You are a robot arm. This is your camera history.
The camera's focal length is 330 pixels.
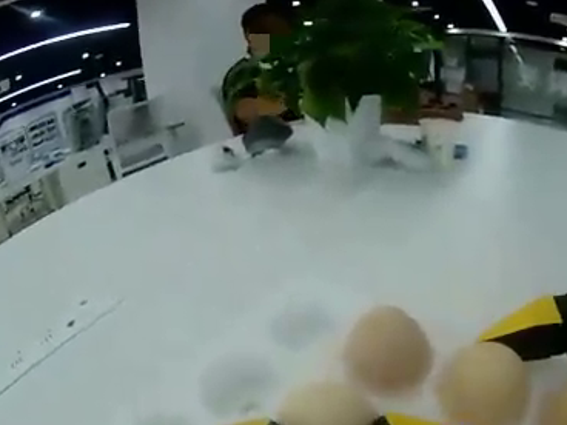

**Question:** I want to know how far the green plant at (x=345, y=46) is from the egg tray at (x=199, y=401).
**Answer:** about 48.6 centimetres

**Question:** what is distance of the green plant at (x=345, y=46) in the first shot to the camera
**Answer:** about 45.0 centimetres

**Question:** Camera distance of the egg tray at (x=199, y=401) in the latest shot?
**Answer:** about 13.5 centimetres

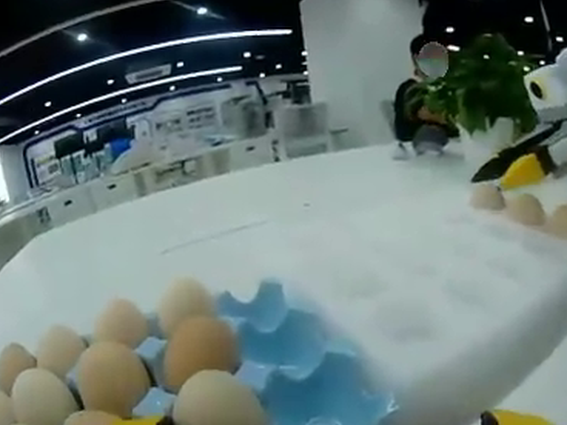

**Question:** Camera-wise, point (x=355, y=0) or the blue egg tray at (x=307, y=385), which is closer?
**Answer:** the blue egg tray at (x=307, y=385)

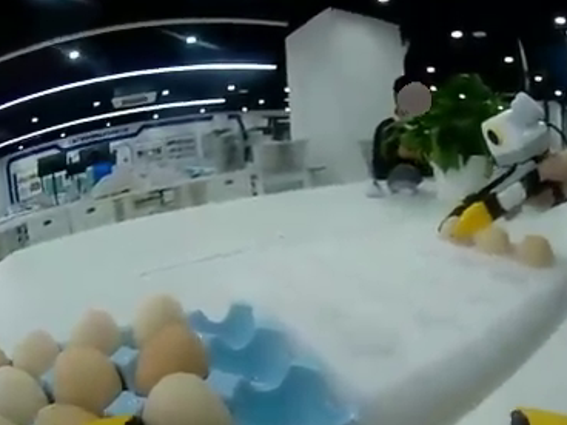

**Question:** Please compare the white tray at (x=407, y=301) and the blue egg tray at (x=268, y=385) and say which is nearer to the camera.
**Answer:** the blue egg tray

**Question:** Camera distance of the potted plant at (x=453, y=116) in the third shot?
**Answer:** about 66.4 centimetres

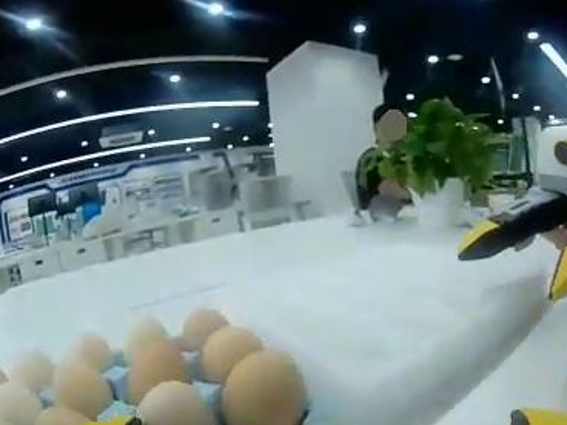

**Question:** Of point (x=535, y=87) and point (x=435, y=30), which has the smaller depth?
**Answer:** point (x=435, y=30)

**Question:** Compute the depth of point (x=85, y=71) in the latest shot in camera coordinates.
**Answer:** about 324.1 centimetres

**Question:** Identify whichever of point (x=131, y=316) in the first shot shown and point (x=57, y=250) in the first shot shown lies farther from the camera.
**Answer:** point (x=57, y=250) in the first shot shown

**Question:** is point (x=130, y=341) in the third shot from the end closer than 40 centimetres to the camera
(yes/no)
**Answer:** yes

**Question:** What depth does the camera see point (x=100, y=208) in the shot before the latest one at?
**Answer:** about 228.8 centimetres

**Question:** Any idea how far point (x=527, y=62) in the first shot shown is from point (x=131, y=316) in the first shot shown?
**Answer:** about 650.6 centimetres

